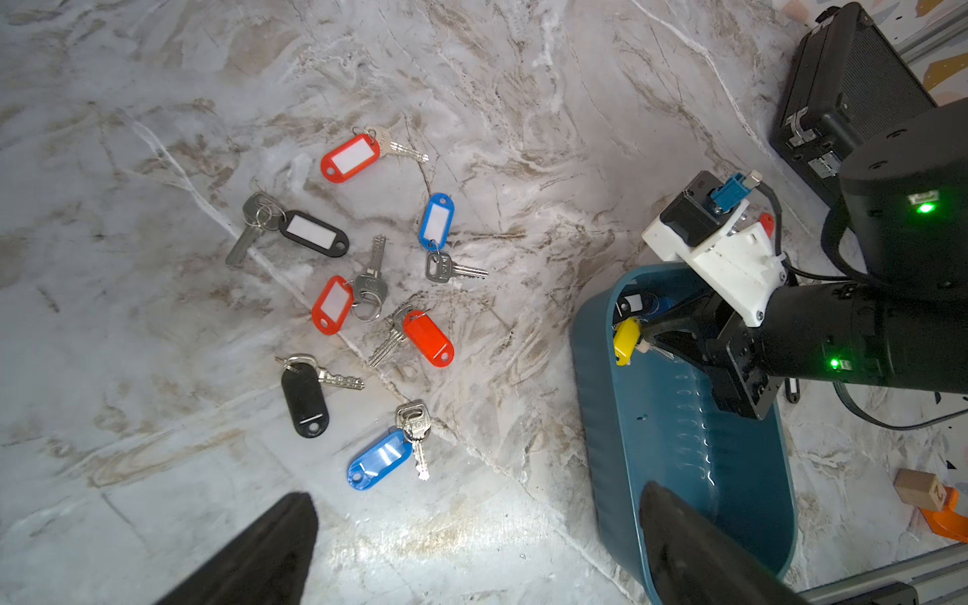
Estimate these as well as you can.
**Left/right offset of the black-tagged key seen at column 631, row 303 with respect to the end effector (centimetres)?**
right: 14.3

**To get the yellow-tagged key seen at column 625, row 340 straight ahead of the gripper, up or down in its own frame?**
down

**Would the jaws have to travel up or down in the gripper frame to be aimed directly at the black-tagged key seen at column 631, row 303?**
down

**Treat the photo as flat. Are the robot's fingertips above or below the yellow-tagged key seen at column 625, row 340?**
below

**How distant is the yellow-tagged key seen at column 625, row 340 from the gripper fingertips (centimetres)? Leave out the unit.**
24.8

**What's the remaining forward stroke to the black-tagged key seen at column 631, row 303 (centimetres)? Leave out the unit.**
22.6

